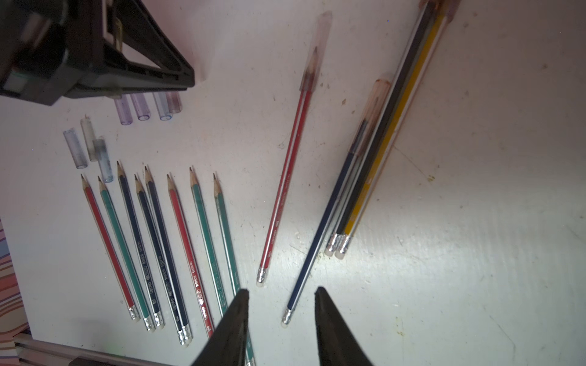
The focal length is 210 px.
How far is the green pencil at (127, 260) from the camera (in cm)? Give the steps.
Actual size: about 18.4 cm
Endpoints: (99, 176), (151, 329)
Apparent size = sqrt((151 - 99)^2 + (329 - 176)^2) = 162 px
Distance = focal length * actual size / apparent size = 210 * 18.4 / 162 = 23.9 cm
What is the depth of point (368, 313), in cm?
15.9
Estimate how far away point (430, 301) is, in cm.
14.3
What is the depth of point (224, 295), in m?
0.205
